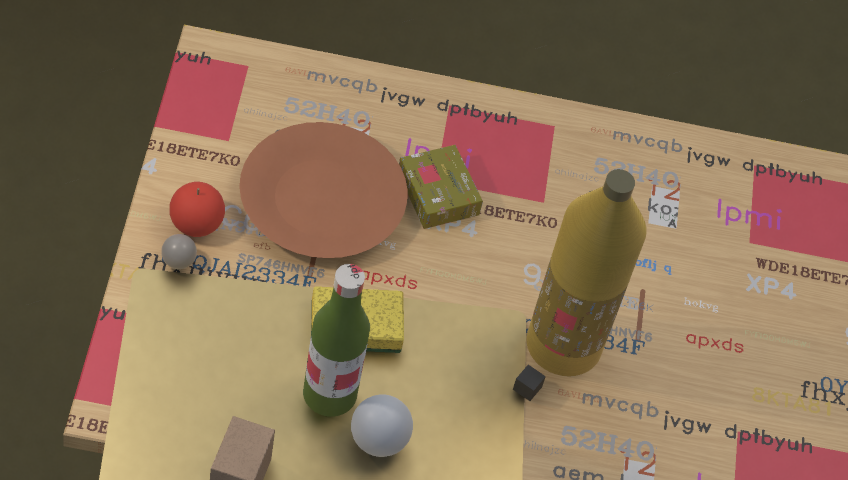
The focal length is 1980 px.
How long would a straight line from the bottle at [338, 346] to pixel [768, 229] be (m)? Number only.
0.62

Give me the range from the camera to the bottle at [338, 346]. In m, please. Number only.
2.05

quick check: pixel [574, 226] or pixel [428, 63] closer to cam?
pixel [574, 226]

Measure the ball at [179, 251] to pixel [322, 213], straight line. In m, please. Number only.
0.19

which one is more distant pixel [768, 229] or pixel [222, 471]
pixel [768, 229]

